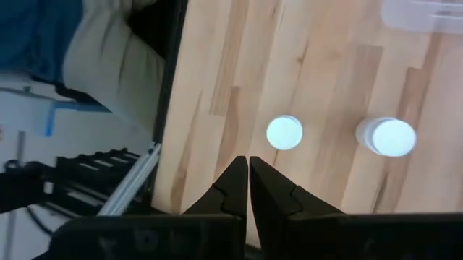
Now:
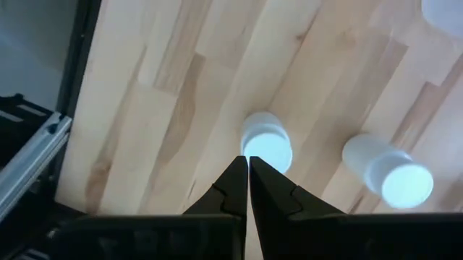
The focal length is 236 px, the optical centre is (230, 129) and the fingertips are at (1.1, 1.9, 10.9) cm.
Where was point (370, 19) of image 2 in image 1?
[347, 36]
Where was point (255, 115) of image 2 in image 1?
[278, 119]
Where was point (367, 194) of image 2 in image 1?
[392, 166]
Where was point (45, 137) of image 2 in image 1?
[146, 158]
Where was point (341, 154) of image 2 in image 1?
[355, 137]
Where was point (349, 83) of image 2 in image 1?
[345, 82]
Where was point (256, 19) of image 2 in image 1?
[268, 56]
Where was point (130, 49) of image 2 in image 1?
[193, 93]
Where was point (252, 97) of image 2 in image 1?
[276, 106]
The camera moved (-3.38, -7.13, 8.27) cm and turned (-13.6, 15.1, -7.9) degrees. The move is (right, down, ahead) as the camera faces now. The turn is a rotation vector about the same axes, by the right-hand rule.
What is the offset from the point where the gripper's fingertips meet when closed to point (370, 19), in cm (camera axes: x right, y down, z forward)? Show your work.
Same point in image 1: (347, 36)
Lens distortion: small
With the camera's turn undone = (347, 36) rotated by (13.6, -15.1, 7.9) degrees = (301, -9)
Disparity in x = 301 - 370 = -69 px
Pixels from centre = 301 - 230 = 71 px
Depth = (focal length * move right - pixels from centre * move ahead) / disparity = (236 * (-3.38) - 71 * 8.27) / (-69) = (-797.68 - 587.17) / (-69) = -1384.85 / (-69) = 20.1 cm
Right of the camera ≈ 12.1 cm
Down from the camera ≈ -9.5 cm
From the fingertips = (right, down, depth) - fingertips = (12.1, -9.5, 20.1) - (1.1, 1.9, 10.9) = (11.0, -11.4, 9.2) cm
Is that point where the fingertips would close? no
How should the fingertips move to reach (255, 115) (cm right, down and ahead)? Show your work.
Same point in image 1: (278, 119)
Lens distortion: small
With the camera's turn undone = (278, 119) rotated by (13.6, -15.1, 7.9) degrees = (221, 64)
Disparity in y = 64 - 115 = -51 px
Pixels from centre = 64 - 129 = -65 px
Depth = (focal length * move down - pixels from centre * move ahead) / disparity = (236 * (-7.13) - (-65) * 8.27) / (-51) = (-1682.68 - (-537.55)) / (-51) = -1145.13 / (-51) = 22.5 cm
Right of the camera = (x - centre x) * depth / focal length = (255 - 230) * 22.5 / 236 = 2.4 cm
Down from the camera = (y - centre y) * depth / focal length = (115 - 129) * 22.5 / 236 = -1.3 cm
From the fingertips = (right, down, depth) - fingertips = (2.4, -1.3, 22.5) - (1.1, 1.9, 10.9) = (1.3, -3.2, 11.6) cm
Is that point where the fingertips would close? no
